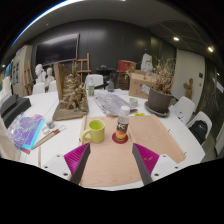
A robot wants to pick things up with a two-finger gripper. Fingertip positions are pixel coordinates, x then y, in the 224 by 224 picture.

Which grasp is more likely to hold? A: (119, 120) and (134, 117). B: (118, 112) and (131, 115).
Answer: B

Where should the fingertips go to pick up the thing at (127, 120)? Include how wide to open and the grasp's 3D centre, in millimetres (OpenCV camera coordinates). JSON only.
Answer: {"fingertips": [[118, 114], [130, 114]], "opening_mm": 58, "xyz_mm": [53, 13, 378]}

